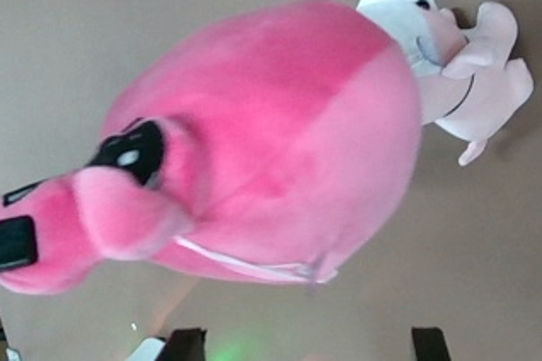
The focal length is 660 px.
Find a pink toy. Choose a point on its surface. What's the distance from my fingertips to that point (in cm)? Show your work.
Where the fingertips would meet: at (305, 358), depth ≈ 16.4 cm
Pink toy: at (254, 157), depth ≈ 28.5 cm
Ahead = object depth - fingertip depth = 28.5 - 16.4 = 12.1 cm
Right of the fingertips ≈ -3.0 cm
Down from the fingertips ≈ -4.3 cm
Straight-line distance = sqrt(ahead^2 + right^2 + down^2) = sqrt(12.1^2 + (-3.0)^2 + (-4.3)^2) = 13.2 cm
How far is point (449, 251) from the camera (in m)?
0.70
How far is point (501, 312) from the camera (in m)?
0.68
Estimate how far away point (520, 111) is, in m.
0.61
